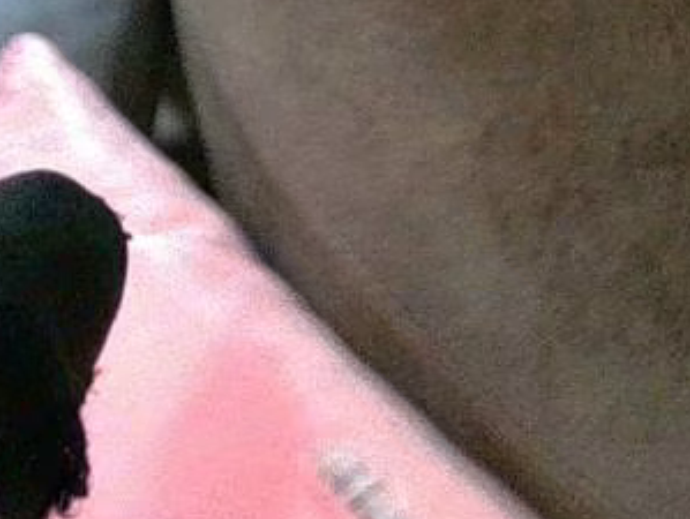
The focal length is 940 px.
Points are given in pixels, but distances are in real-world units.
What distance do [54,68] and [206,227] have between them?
82 millimetres

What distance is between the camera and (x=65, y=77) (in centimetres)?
30.1

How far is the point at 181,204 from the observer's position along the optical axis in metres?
0.276

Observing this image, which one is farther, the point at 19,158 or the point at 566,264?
the point at 19,158

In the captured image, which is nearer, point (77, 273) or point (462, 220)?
point (77, 273)

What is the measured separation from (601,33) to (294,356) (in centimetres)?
11.1

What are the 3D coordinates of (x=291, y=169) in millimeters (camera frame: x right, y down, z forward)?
(-14, -24, 252)

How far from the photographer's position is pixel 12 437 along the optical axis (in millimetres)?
74

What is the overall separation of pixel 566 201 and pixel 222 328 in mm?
94

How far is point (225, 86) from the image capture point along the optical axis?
27.4cm

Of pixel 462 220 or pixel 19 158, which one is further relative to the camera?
pixel 19 158

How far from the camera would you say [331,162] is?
9.56 inches

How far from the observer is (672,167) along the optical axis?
0.209 metres

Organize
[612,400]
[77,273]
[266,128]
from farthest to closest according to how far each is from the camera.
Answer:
[266,128], [612,400], [77,273]

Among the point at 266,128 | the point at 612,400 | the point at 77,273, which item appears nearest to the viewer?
the point at 77,273

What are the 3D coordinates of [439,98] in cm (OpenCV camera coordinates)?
(2.4, -4.0, 23.0)

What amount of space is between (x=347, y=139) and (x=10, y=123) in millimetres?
122

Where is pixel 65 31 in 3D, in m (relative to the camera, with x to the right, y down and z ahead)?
(-0.101, -0.082, 0.331)

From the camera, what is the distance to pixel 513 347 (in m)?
0.212

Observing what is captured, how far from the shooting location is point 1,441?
73 millimetres

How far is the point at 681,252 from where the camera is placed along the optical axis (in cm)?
20.4

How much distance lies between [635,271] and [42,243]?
15.0 cm

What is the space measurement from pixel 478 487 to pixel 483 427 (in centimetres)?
1.4
